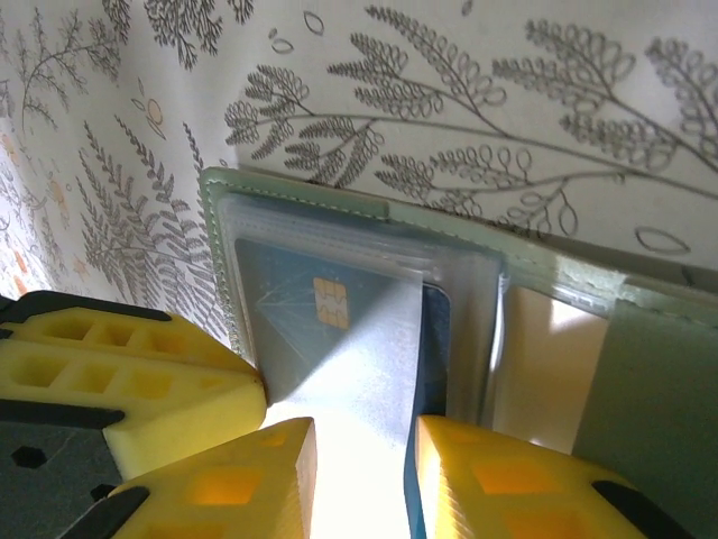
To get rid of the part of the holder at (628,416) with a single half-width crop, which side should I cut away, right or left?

right

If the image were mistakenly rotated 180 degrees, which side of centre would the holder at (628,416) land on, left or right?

left

